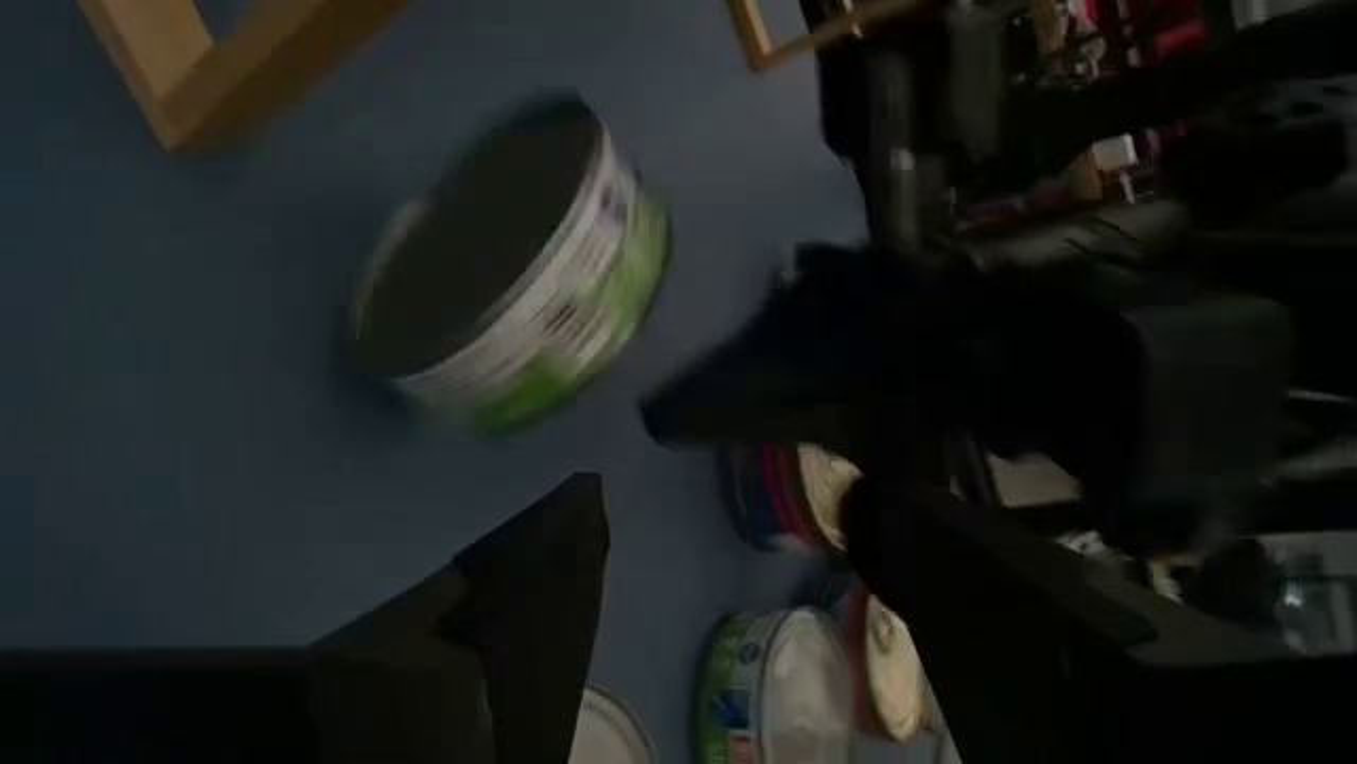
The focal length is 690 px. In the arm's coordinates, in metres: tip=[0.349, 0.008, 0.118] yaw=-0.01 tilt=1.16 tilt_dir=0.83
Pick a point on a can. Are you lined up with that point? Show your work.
Can: pixel (516, 268)
Spot straight below the gripper: (315, 571)
Error right in the picture ≈ -0.009 m (measured in the arm's xy plane; from this camera angle, the point appears right of the landing spot)
Error up in the picture ≈ 0.058 m
Picture right, in the arm's axes = (cos(yaw), sin(yaw)) = (cos(-0.01), sin(-0.01)) = (1.000, -0.010)
Picture up, in the arm's axes = (-sin(yaw), cos(yaw)) = (0.010, 1.000)
Move = error right · picture right + error up · picture up = -0.009 · (1.000, -0.010) + 0.058 · (0.010, 1.000) = (-0.008, 0.058) m
New position = tip + move = (0.349, 0.008) + (-0.008, 0.058) = (0.341, 0.066) m
Length of the move = √((-0.008)² + 0.058²) = 0.059 m
Lined up (within 0.02 m)? 0.059 ≥ 0.02, so no
